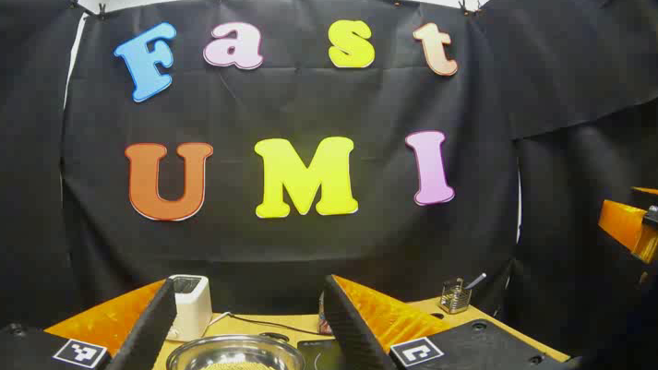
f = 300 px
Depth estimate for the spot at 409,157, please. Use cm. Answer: About 103.5 centimetres from the camera.
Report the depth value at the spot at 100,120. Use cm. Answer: The depth is 81.9 centimetres.
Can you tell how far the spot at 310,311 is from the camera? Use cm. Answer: Roughly 93.8 centimetres.
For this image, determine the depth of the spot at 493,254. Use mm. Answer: Around 971 millimetres.
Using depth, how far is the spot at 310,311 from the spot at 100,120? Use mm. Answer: Close to 1099 millimetres.
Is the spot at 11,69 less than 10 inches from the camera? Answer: nope
